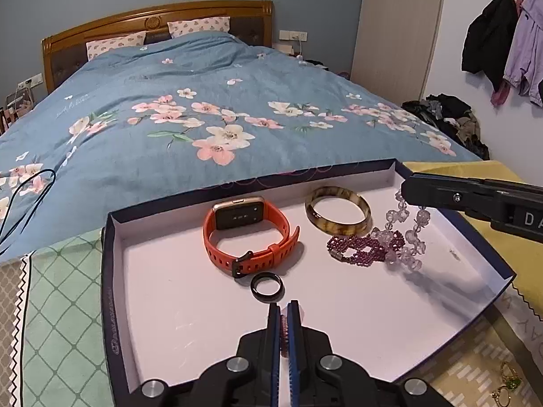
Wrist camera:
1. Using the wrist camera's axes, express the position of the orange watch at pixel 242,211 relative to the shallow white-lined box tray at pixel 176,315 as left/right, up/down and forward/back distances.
3.8cm to the right, 7.2cm up, 5.0cm forward.
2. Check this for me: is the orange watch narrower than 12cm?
Yes.
